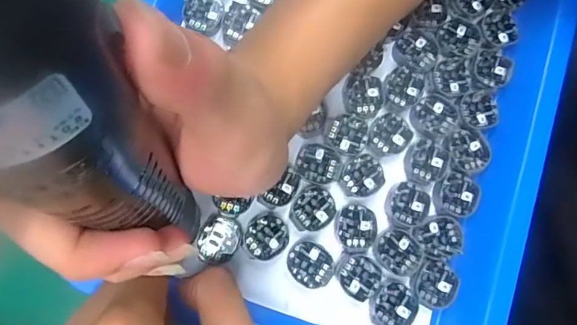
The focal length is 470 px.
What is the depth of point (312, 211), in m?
0.285
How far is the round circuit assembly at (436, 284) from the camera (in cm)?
28.3
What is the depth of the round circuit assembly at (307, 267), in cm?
28.1
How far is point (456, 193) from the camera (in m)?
0.292
